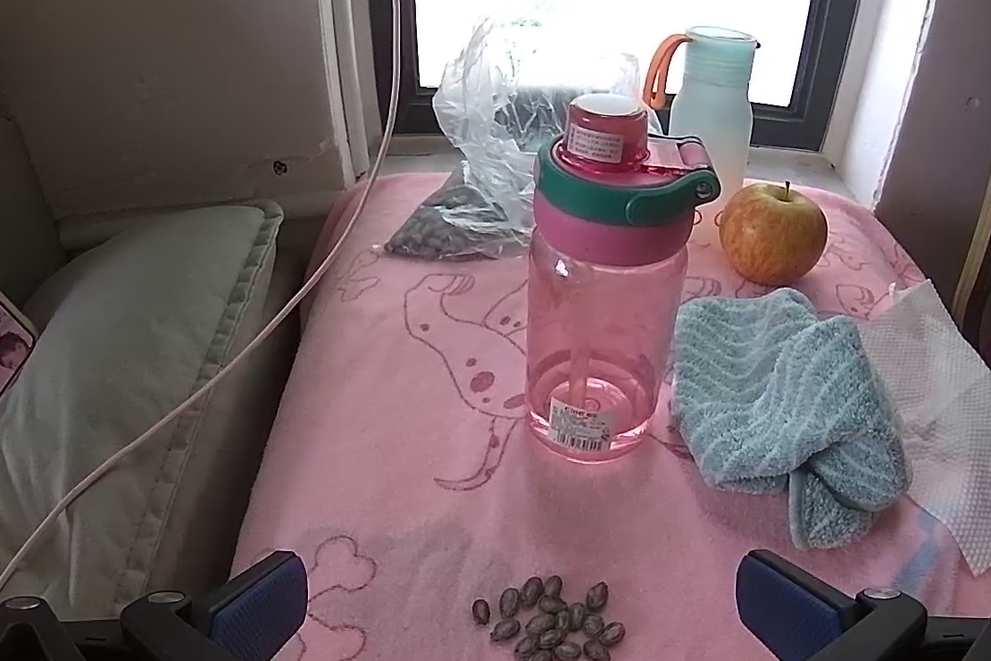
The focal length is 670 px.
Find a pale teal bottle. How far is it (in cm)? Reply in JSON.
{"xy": [711, 105], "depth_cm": 44.2}
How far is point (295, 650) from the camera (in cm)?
27.3
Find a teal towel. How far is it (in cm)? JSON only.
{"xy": [780, 400], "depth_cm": 32.6}
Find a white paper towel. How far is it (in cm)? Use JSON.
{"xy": [974, 477], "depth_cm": 32.4}
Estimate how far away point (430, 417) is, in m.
0.37
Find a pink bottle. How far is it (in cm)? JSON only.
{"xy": [617, 206], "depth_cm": 24.3}
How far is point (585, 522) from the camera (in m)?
0.33
